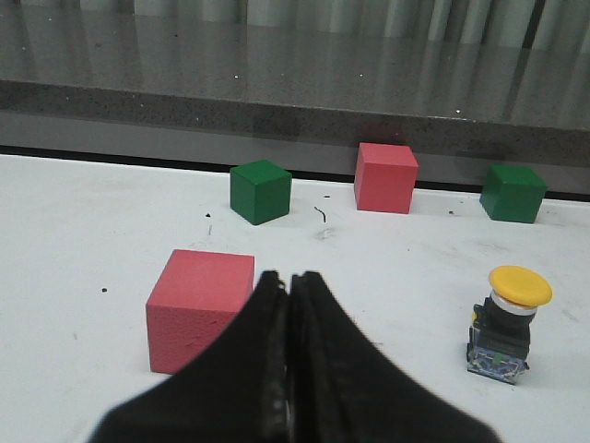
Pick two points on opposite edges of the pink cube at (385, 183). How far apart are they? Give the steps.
True size ≈ 7.9 cm
Endpoints: (383, 211), (388, 145)
Size in the image = √((388 − 383)² + (211 − 145)²) = 66 px
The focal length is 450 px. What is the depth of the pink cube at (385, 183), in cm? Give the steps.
Distance from the camera = focal length × true size / size in the image = 450 × 7.9 / 66 = 53.9 cm
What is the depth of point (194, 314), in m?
0.274
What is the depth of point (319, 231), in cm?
47.5
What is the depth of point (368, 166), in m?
0.494
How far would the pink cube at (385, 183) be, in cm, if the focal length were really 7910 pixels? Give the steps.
Distance from the camera = focal length × true size / size in the image = 7910 × 7.9 / 66 = 946.8 cm
